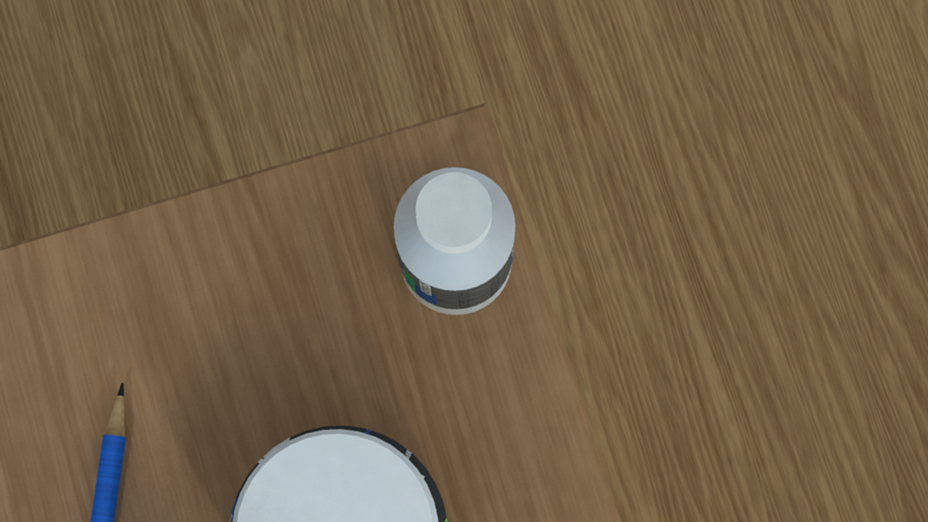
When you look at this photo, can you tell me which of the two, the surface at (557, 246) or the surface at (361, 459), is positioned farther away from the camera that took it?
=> The surface at (557, 246) sits farther back.
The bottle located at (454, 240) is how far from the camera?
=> The bottle located at (454, 240) sits about 71.7 cm away.
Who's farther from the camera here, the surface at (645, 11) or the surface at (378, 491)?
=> The surface at (645, 11), it's more distant.
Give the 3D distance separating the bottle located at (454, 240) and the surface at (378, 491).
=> roughly 10.2 cm
